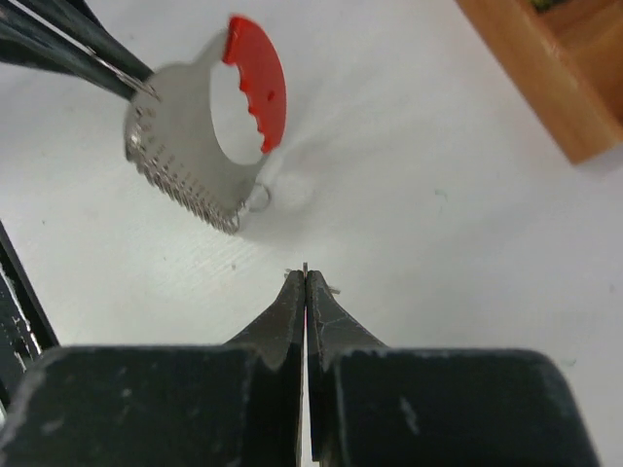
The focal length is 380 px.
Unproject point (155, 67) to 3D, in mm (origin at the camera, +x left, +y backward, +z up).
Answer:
(128, -308, 137)

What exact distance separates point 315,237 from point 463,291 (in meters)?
0.109

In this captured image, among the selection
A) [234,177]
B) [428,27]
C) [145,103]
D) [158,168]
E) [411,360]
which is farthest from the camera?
[428,27]

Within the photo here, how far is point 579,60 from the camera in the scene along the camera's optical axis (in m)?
0.263

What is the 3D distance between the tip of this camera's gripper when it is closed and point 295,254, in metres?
0.127

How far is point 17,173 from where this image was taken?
31.3 centimetres

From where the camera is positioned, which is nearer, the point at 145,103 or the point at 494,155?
the point at 145,103

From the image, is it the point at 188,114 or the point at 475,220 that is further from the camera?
the point at 475,220

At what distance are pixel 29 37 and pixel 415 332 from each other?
249 millimetres

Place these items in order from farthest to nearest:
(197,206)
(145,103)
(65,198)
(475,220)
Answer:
(65,198)
(475,220)
(197,206)
(145,103)

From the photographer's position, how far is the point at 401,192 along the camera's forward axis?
27.2cm

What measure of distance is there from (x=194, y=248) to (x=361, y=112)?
0.162 m

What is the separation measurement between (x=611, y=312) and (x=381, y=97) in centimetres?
21.4

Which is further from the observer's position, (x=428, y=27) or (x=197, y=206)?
(x=428, y=27)

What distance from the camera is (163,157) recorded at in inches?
6.27

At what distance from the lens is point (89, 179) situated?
0.304m

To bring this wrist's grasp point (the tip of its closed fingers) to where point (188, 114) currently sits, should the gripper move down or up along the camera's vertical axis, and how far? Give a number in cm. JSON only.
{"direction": "up", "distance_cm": 6.8}

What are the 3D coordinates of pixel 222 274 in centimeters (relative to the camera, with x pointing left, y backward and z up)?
(6.6, -28.1, -3.0)

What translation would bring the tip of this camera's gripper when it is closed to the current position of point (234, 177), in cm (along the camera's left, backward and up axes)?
(4.7, -9.3, 5.3)

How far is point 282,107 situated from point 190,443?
8.73 inches

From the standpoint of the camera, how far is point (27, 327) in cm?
29.4

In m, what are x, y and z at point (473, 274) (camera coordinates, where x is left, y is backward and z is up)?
(-0.111, -0.259, -0.027)

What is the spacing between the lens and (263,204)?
28.3 centimetres

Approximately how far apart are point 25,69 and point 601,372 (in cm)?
49.7

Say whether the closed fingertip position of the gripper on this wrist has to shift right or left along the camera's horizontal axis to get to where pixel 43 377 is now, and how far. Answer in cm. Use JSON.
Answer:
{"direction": "left", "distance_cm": 2.1}

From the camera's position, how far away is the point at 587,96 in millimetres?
217

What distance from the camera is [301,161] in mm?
283
